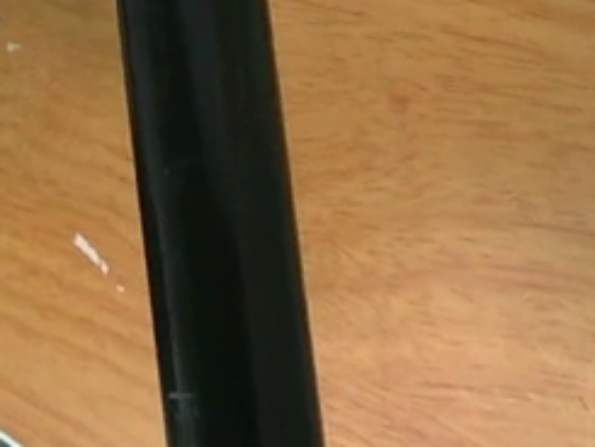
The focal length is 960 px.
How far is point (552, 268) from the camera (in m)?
0.148
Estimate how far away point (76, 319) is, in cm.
22.0
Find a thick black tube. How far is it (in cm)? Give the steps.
Position in the image: (229, 309)
Opposite edges: (150, 285), (300, 267)
Span in pixels = sqrt((300 - 150)**2 + (285 - 267)**2) = 151 px
Real span ~ 1.3 cm
Depth = focal length * real span / span in pixels = 960 * 1.3 / 151 = 8.3 cm
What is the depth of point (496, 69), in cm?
14.9
